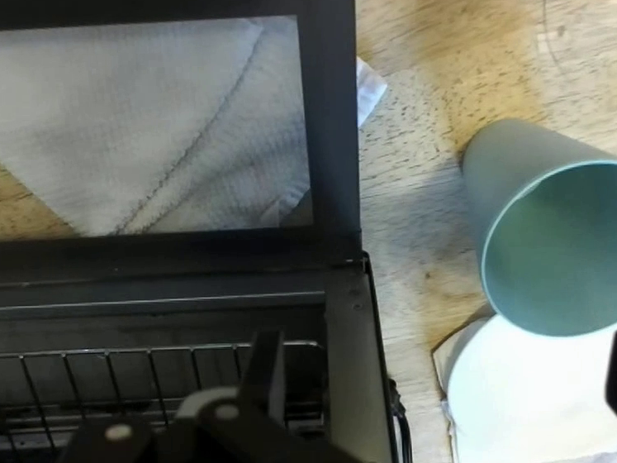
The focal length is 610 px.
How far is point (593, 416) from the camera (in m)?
0.478
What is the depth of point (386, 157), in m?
0.380
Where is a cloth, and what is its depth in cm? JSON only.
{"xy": [136, 117], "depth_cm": 34.8}
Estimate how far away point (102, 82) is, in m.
0.339
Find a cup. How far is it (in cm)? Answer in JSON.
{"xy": [573, 212], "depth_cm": 32.5}
